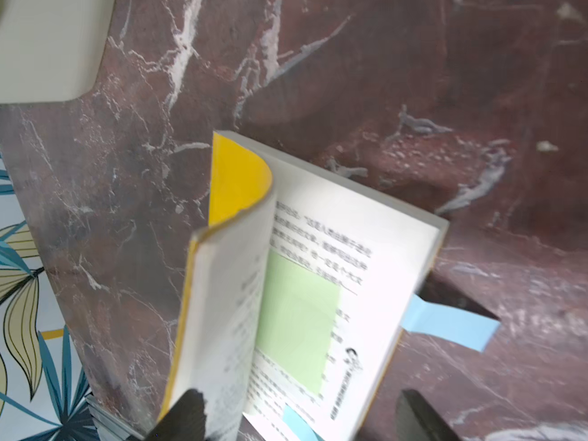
### If the pale blue sticky note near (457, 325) switched sides relative to the gripper, would it end up on the camera's left?
yes

### To bring the pale blue sticky note within the gripper's grasp, should the gripper travel toward the camera image's right side?
yes

